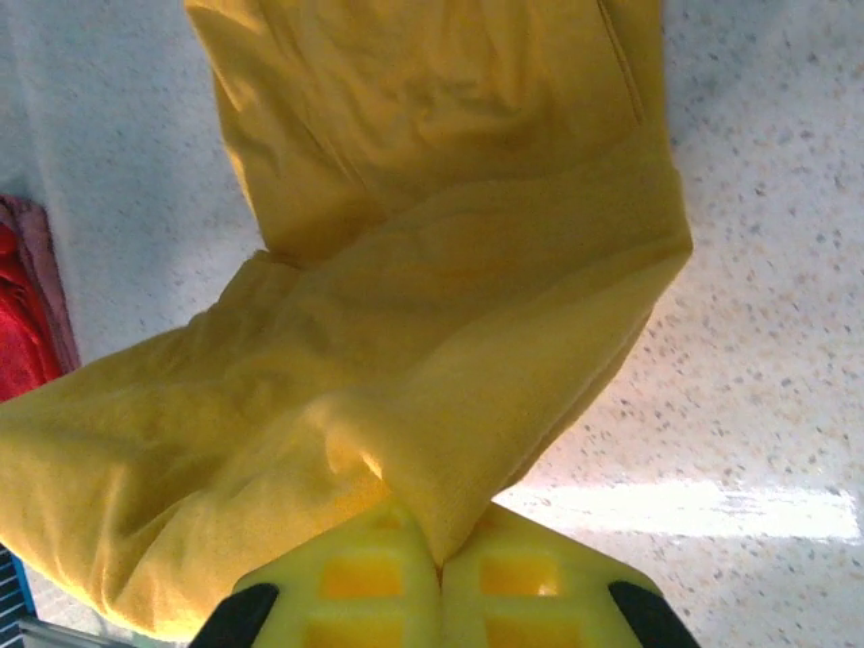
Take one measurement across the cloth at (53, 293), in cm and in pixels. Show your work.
Real span ≈ 13.9 cm
Edge pixels: (14, 197), (76, 347)
Span in pixels = sqrt((76 - 14)^2 + (347 - 197)^2) = 162 px
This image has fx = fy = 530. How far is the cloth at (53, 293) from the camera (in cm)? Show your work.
Distance = focal length * real span / span in pixels = 530 * 13.9 / 162 = 45.5 cm
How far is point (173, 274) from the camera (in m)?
0.38
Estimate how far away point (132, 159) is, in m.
0.38
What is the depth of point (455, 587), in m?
0.06
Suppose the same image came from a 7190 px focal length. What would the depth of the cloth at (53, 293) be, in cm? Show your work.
Distance = focal length * real span / span in pixels = 7190 * 13.9 / 162 = 616.9 cm
